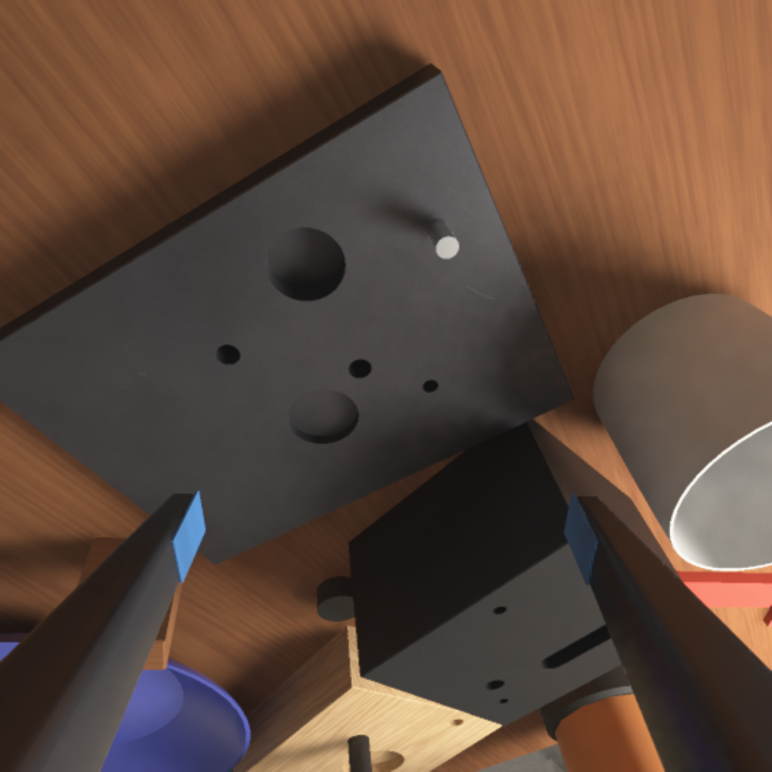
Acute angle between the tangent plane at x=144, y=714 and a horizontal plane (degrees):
0°
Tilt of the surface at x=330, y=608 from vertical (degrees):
89°
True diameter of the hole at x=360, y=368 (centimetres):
0.8 cm
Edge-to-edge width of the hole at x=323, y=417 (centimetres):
2.6 cm
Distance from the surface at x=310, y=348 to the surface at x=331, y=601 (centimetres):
15.5 cm
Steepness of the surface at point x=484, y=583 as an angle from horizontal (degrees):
90°
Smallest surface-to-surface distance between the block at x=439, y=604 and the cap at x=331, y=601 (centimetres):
2.1 cm
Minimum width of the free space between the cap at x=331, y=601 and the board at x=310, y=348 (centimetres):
5.8 cm
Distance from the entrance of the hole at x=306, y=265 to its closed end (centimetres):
1.0 cm
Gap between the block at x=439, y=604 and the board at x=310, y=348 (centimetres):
0.5 cm
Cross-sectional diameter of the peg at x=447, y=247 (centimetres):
0.7 cm
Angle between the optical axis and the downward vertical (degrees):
38°
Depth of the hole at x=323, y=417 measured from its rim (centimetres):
0.5 cm
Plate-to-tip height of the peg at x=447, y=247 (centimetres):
1.4 cm
